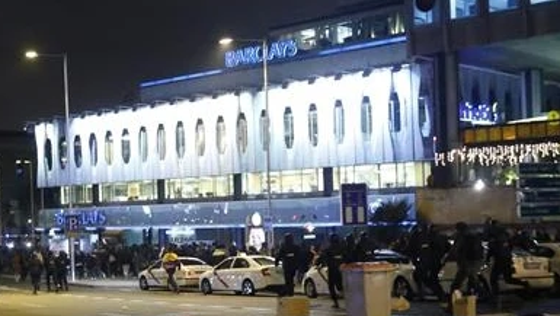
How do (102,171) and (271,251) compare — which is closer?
(271,251)

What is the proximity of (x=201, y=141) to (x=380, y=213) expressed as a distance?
1806 cm

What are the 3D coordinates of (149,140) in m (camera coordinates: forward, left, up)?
(65.53, 9.10, 1.21)

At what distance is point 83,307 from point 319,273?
682 centimetres

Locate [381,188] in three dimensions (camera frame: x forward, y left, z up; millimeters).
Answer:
(52198, -5547, -1690)

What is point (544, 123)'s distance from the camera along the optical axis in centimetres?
4563

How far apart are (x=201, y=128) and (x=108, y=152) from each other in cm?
1080

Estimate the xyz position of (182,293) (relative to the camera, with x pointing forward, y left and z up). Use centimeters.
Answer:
(3402, 354, -491)

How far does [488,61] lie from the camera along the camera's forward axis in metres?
51.7

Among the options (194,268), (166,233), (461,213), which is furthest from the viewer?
(166,233)

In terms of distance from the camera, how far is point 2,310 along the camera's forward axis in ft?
85.2

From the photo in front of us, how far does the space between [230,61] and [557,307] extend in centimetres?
4903

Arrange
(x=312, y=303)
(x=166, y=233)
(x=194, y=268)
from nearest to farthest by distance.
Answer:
(x=312, y=303), (x=194, y=268), (x=166, y=233)

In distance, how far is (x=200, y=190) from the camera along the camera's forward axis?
6278 centimetres

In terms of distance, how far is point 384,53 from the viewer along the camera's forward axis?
55.6 metres

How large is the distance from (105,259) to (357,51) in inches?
776

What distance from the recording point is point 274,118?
56299 mm

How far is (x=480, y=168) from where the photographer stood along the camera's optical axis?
48.1 m

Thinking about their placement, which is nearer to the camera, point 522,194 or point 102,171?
point 522,194

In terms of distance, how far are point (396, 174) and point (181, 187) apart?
58.4 feet

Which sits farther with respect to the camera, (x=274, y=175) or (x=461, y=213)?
(x=274, y=175)

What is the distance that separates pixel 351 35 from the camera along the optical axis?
233 ft

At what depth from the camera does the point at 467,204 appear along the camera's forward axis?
146 ft
